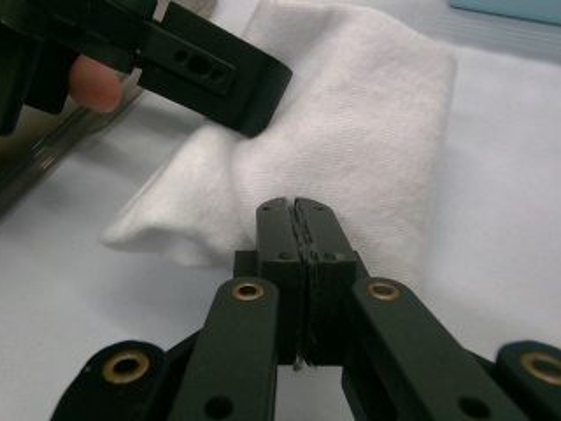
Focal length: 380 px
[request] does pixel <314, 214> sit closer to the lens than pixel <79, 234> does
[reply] yes
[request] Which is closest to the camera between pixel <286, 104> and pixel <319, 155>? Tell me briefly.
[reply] Between pixel <286, 104> and pixel <319, 155>, the one closer to the camera is pixel <319, 155>.
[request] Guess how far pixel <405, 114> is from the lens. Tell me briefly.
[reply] The z-distance from the camera to pixel <405, 114> is 4 inches.
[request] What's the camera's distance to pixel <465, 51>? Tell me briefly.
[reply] The estimated depth of pixel <465, 51> from the camera is 7 inches.
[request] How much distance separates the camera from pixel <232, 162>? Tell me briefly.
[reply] Looking through the camera, pixel <232, 162> is about 4 inches away.
